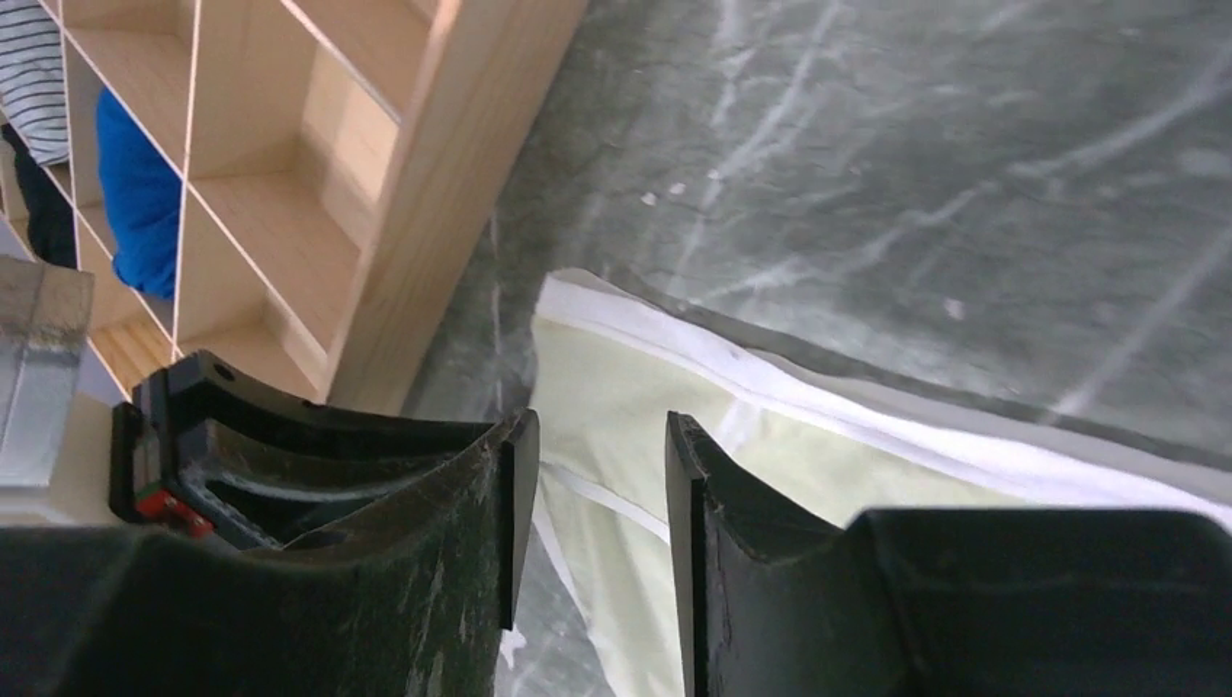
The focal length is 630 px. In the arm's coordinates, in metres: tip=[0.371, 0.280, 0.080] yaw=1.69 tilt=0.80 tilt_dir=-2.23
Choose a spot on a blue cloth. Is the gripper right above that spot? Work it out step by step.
Blue cloth: at (138, 177)
Spot straight below the gripper: (727, 351)
Offset right in the picture ≈ -0.293 m
Offset up in the picture ≈ 0.043 m
Picture right, in the arm's axes = (cos(yaw), sin(yaw)) = (cos(1.69), sin(1.69)) = (-0.119, 0.993)
Picture up, in the arm's axes = (-sin(yaw), cos(yaw)) = (-0.993, -0.119)
Move = offset right * picture right + offset up * picture up = -0.293 * (-0.119, 0.993) + 0.043 * (-0.993, -0.119) = (-0.008, -0.296) m
Target = tip + move = (0.371, 0.280) + (-0.008, -0.296) = (0.363, -0.016) m
Length of the move = sqrt((-0.008)^2 + (-0.296)^2) = 0.296 m
Lined up (within 0.02 m)? 0.296 >= 0.02, so no
